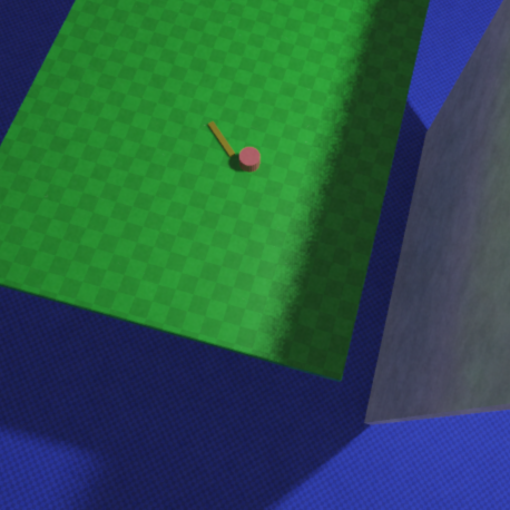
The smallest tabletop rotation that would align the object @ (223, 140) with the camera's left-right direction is 58°.
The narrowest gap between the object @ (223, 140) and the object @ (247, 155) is 1.4 centimeters.
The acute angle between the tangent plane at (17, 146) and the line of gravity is 90°.
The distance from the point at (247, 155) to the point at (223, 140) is 6.9 centimeters.
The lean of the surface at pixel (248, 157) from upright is 89°.
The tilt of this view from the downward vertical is 18°.
